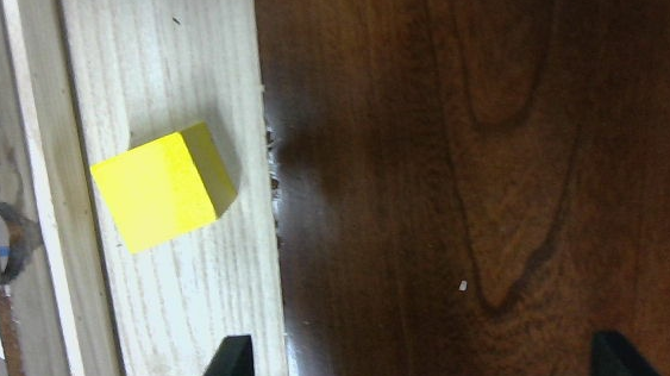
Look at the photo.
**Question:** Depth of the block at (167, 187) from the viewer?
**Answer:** Estimated at 27.9 cm.

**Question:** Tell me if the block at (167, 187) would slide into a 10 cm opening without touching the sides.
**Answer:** Yes

